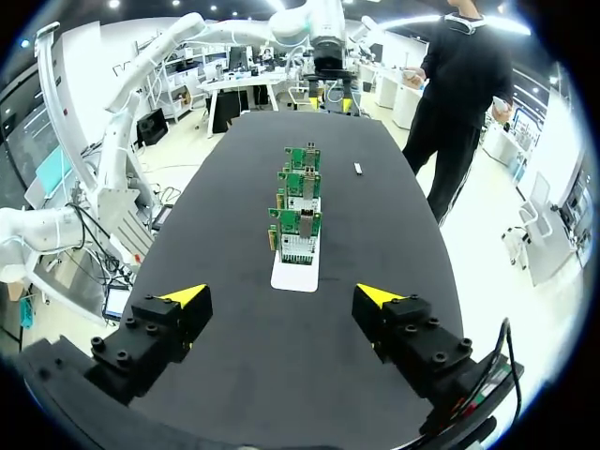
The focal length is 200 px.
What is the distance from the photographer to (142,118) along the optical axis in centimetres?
222.8

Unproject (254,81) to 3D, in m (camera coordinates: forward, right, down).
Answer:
(1.861, -0.393, -1.583)

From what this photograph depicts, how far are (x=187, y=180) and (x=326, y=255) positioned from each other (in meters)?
1.872

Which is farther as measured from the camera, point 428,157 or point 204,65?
point 204,65

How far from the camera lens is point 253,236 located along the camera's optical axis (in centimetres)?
39.6

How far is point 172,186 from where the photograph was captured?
177.6cm

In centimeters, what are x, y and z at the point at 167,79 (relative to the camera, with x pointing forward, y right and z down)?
(245.5, -223.6, -257.3)

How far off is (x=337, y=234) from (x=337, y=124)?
564 mm

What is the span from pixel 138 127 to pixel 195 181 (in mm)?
3057

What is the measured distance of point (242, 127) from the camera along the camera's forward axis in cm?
74.9

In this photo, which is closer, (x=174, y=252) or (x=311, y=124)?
(x=174, y=252)

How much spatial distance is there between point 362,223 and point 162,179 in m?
2.185

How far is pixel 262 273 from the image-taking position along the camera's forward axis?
1.123 feet

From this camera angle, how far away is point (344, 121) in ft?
2.507

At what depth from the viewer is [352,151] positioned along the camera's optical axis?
23.59 inches

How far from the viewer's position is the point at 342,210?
0.432 metres

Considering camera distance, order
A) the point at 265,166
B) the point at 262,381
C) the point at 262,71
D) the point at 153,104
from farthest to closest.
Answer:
the point at 153,104 > the point at 262,71 > the point at 265,166 > the point at 262,381

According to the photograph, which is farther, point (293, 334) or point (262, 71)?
point (262, 71)

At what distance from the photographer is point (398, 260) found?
34.1cm

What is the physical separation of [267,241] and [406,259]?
28.2 cm

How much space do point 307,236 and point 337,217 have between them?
0.178m

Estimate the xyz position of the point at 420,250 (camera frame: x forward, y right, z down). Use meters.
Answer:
(0.350, 0.279, 0.068)

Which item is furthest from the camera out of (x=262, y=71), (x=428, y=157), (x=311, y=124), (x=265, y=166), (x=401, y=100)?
(x=401, y=100)
